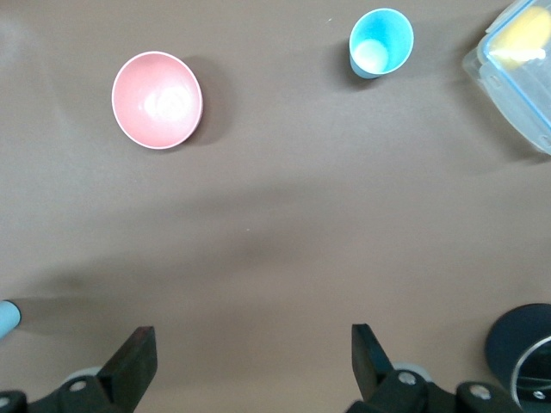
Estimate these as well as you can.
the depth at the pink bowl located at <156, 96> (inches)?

20.3

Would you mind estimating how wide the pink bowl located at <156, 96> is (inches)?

5.4

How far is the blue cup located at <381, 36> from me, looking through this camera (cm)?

46.8

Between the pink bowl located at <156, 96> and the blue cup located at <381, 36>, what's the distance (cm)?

34.6

